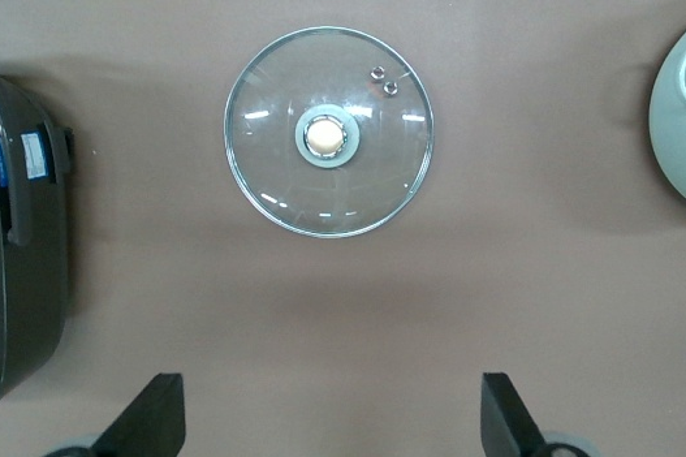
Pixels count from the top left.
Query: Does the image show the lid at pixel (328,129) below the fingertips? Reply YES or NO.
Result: NO
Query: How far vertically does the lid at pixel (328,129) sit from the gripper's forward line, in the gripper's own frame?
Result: Up by 96 millimetres
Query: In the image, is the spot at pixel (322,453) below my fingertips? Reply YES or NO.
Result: YES
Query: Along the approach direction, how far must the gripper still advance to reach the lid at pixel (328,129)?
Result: 372 millimetres
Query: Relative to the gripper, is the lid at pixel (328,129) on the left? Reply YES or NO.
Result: YES
